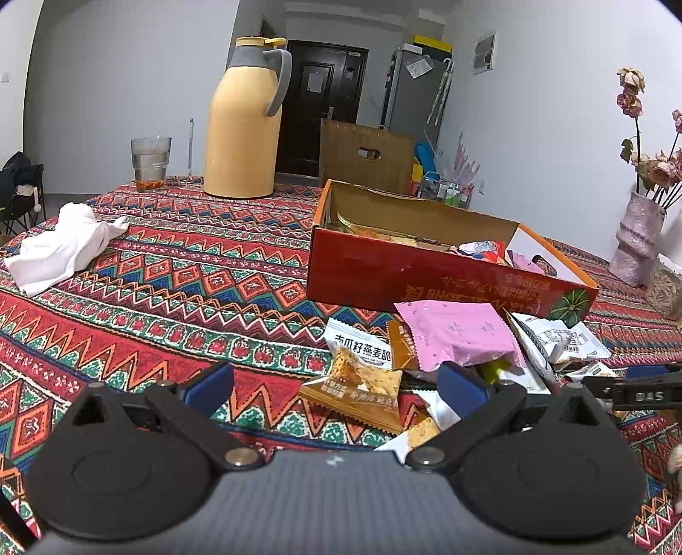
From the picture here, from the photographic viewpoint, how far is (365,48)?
3614 millimetres

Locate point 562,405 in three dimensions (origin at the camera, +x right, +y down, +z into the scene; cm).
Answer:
(6.7, 3.6, 7.2)

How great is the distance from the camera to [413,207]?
45.9cm

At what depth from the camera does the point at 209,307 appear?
0.251 meters

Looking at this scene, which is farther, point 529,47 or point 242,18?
point 242,18

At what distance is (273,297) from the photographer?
0.923 ft

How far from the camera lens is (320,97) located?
4088mm

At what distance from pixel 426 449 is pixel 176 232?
401 mm

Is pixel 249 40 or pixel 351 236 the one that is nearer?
pixel 351 236

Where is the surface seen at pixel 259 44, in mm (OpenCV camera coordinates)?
(-134, -421, 430)

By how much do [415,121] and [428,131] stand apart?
0.159 m

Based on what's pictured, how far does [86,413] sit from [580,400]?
152mm

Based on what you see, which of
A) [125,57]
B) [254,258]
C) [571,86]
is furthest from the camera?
[125,57]

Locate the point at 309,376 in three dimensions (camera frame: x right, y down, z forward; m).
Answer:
(-0.018, 0.061, 0.205)

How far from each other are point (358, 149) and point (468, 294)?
0.995 meters

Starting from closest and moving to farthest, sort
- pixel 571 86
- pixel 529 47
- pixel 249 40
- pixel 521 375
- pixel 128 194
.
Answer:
1. pixel 521 375
2. pixel 249 40
3. pixel 128 194
4. pixel 571 86
5. pixel 529 47

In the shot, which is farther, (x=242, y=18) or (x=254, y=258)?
(x=242, y=18)

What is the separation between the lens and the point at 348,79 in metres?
3.938

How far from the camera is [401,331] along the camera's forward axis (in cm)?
23.2

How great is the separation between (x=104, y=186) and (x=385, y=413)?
347.4 cm

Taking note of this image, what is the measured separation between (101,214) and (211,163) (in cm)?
21.9

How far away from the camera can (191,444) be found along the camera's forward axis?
6.3 cm

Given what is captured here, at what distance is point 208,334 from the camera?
0.221 metres
